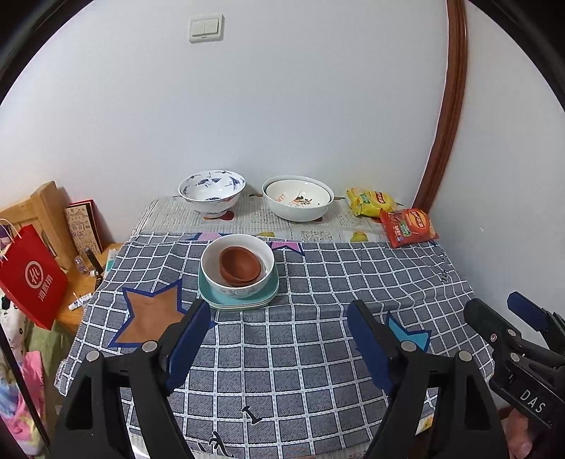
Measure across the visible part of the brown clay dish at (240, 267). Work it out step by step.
True size ≈ 7.3 cm
Edge pixels: (219, 266), (261, 266)
Size in the image = 261 - 219 = 42 px
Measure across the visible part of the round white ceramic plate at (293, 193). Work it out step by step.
True size ≈ 18.6 cm
Edge pixels: (266, 189), (331, 198)
Size in the image = √((331 - 266)² + (198 - 189)²) = 66 px
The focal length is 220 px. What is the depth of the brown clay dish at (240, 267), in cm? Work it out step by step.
Depth = focal length × true size / size in the image = 220 × 7.3 / 42 = 38.2 cm
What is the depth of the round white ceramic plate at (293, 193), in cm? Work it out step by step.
Depth = focal length × true size / size in the image = 220 × 18.6 / 66 = 62.0 cm
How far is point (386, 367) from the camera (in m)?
0.066
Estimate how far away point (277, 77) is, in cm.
46.1
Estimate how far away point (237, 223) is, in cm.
55.3
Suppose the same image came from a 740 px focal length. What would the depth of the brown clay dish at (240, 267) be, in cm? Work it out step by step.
Depth = focal length × true size / size in the image = 740 × 7.3 / 42 = 128.6 cm
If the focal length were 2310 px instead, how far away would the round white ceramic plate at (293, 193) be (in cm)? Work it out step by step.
Depth = focal length × true size / size in the image = 2310 × 18.6 / 66 = 651.0 cm
